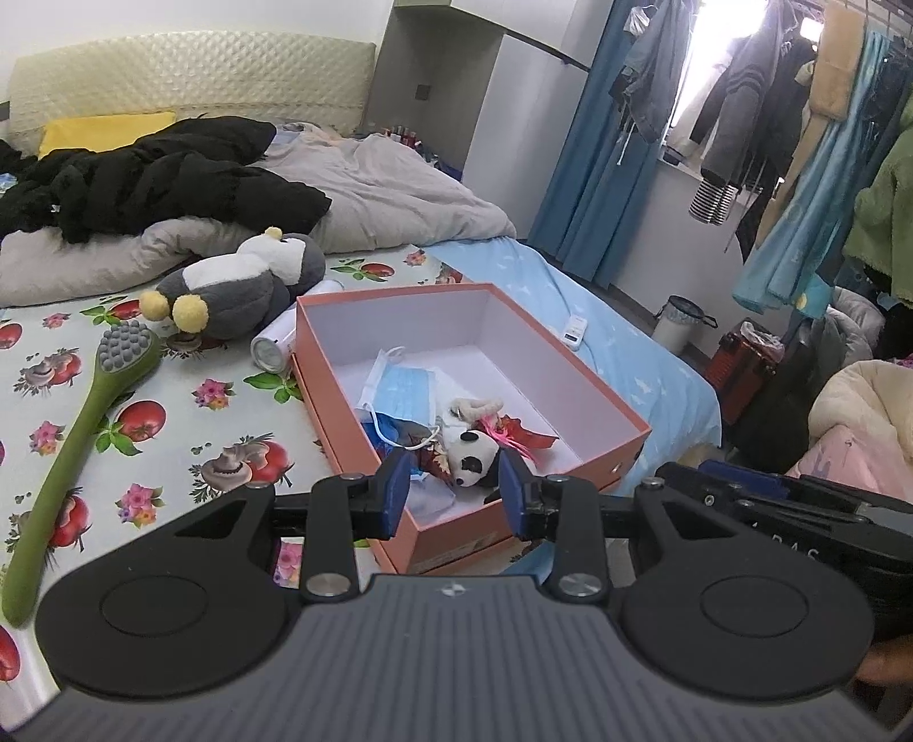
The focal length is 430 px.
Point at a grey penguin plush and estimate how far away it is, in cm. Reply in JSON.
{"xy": [223, 297], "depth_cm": 50.4}
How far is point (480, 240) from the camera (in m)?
1.15
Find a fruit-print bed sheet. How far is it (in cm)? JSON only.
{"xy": [207, 405], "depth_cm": 48.2}
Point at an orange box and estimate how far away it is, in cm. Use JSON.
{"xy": [467, 331], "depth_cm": 69.5}
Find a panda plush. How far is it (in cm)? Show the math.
Position in the image: (473, 454)
Edges: (472, 485), (473, 430)
Span in the image = √((473 − 472)² + (485 − 430)²) = 55 px
Actual span ≈ 6.0 cm
Depth = focal length × actual span / span in the image = 430 × 6.0 / 55 = 46.9 cm
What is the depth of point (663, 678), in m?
0.04
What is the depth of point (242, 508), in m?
0.08
